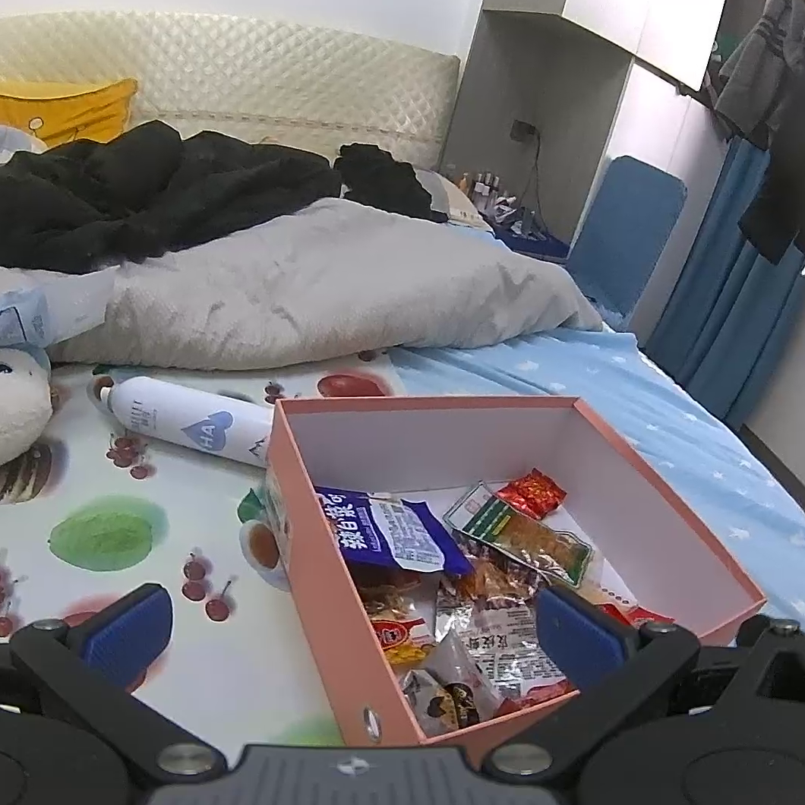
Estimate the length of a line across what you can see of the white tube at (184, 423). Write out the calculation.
Actual size ≈ 5.7 cm
Edges: (179, 444), (193, 389)
Size in pixels = √((193 - 179)² + (444 - 389)²) = 57 px
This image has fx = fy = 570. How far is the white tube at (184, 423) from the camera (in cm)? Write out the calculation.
Distance from the camera = focal length · actual size / size in pixels = 570 · 5.7 / 57 = 57.0 cm
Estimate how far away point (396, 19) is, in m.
1.61
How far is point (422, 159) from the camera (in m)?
1.93
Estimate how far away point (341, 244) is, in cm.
87.3
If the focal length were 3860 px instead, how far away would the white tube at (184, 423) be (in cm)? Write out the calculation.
Distance from the camera = focal length · actual size / size in pixels = 3860 · 5.7 / 57 = 386.0 cm
